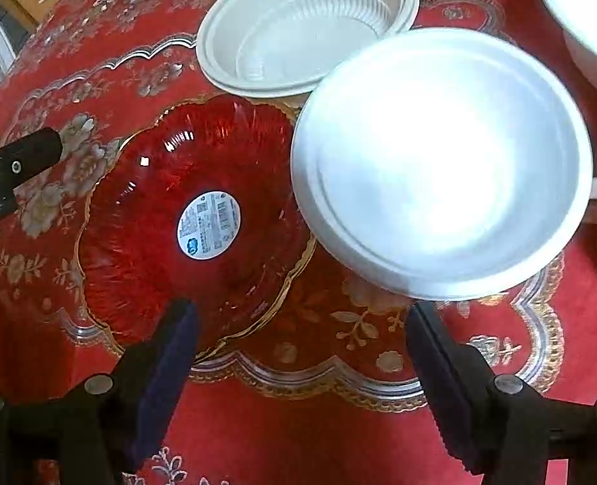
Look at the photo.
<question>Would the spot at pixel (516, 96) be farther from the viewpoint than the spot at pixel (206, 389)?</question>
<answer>no</answer>
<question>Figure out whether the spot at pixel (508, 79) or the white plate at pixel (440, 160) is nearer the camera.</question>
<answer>spot at pixel (508, 79)</answer>
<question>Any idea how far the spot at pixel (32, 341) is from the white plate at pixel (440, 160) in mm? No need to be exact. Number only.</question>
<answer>315</answer>
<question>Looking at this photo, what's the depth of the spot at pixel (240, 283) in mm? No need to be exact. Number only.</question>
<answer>210</answer>
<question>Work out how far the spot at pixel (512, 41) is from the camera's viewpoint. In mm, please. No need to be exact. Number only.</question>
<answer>209</answer>
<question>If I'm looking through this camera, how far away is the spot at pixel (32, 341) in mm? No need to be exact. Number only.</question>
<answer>254</answer>
